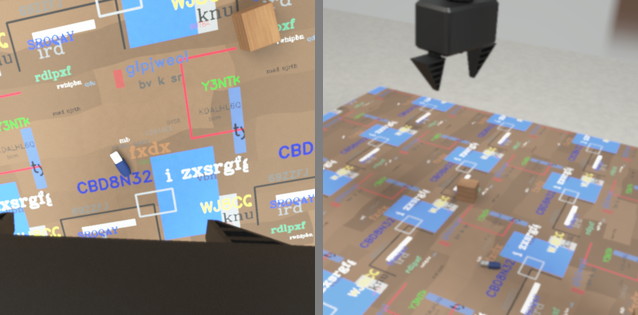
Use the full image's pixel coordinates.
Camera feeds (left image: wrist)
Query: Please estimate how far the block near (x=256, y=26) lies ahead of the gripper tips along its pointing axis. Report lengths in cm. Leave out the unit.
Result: 24.7
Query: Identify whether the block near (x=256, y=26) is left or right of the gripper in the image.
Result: right
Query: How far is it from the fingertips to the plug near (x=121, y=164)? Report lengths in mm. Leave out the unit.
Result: 285
